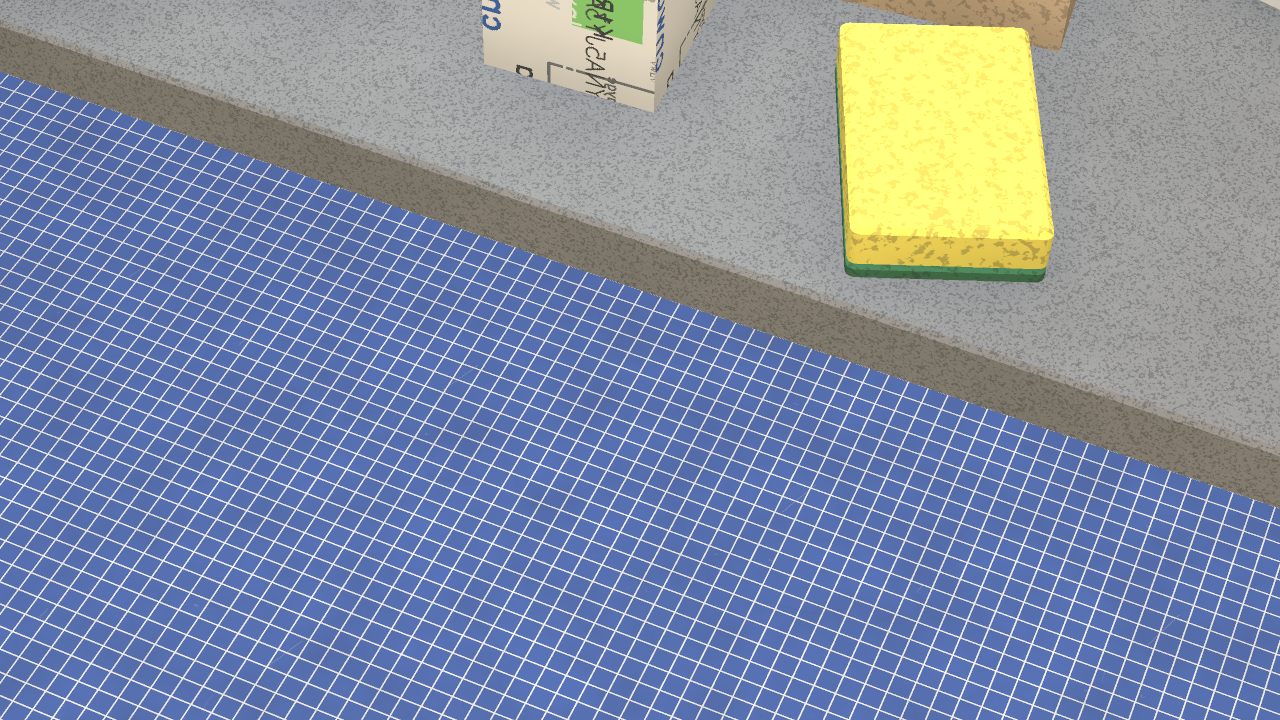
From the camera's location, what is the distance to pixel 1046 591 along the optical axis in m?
1.833

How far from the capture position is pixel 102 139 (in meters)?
2.130

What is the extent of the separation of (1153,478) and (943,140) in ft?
3.644

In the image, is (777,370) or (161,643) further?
(777,370)

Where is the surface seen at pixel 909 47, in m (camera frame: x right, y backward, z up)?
(0.101, -0.885, 0.117)

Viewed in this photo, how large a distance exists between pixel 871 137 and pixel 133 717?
1.056 meters

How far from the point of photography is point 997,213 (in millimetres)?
830

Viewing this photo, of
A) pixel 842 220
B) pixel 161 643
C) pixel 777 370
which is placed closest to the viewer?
pixel 842 220

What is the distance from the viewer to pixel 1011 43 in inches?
34.94

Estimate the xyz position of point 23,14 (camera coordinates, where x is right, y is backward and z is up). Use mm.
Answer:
(-240, -923, 135)

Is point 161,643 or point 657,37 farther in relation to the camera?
point 161,643

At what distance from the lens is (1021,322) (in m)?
0.831

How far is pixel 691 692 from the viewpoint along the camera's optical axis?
1.766m

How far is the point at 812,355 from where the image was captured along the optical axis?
1.983 metres

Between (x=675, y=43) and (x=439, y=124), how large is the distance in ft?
0.309

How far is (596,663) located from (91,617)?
386mm

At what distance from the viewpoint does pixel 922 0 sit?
926mm

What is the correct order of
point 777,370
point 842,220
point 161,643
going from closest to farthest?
point 842,220, point 161,643, point 777,370

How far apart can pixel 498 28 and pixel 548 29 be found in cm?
2.2

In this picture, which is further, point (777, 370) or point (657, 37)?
point (777, 370)

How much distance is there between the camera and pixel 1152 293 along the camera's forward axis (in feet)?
2.759

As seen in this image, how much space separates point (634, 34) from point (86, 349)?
119.8 cm

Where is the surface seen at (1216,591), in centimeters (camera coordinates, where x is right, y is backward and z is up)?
(44.7, -183.6, -18.0)
